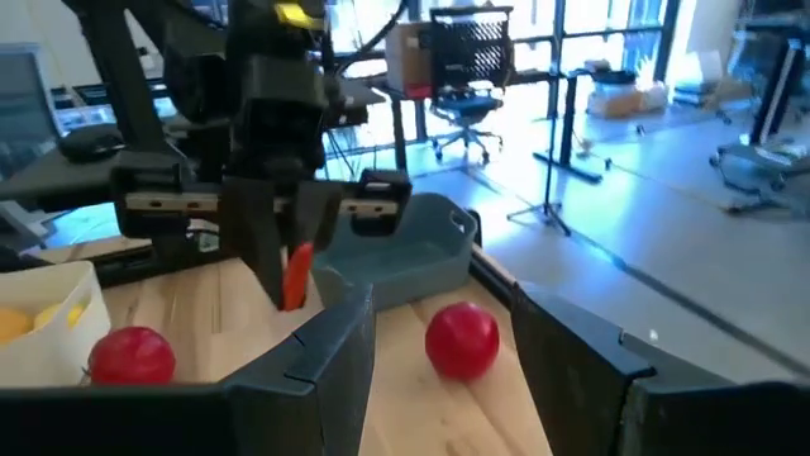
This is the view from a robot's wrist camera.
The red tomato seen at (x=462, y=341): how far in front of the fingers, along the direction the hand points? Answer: Around 20.9 centimetres
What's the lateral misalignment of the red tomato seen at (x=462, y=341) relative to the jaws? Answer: Right: 3.3 centimetres
